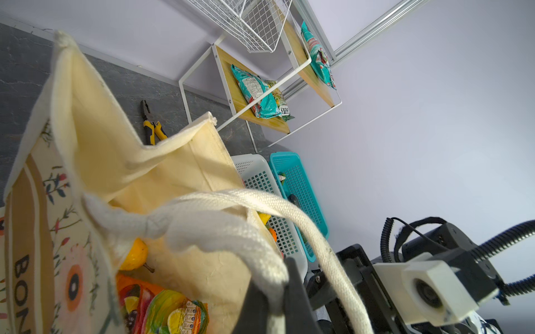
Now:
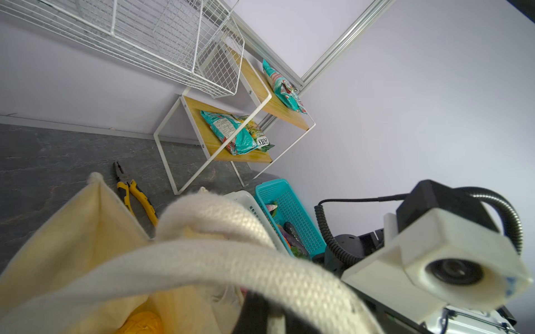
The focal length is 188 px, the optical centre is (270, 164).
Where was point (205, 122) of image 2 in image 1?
[234, 77]
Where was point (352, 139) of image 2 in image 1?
[373, 126]
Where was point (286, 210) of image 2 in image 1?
[293, 184]
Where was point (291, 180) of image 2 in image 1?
[303, 156]
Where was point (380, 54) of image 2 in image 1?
[425, 40]
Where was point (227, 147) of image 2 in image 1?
[252, 108]
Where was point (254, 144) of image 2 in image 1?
[277, 110]
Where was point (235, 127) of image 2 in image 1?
[262, 89]
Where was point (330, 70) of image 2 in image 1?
[367, 48]
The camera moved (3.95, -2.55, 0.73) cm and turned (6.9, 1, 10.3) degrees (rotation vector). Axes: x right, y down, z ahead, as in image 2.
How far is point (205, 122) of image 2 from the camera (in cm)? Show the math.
Same point in image 1: (234, 77)
Lens distortion: small, but non-square pixels can throw off triangulation
Depth by eye: about 51.2 cm
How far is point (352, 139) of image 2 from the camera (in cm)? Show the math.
Same point in image 1: (373, 126)
Lens distortion: small
With the camera's turn undone = (373, 126) rotated by (-6.9, -1, -10.3) degrees = (360, 132)
Disparity in x = 360 - 352 = 8 px, too small to triangulate
Depth by eye: about 72.5 cm
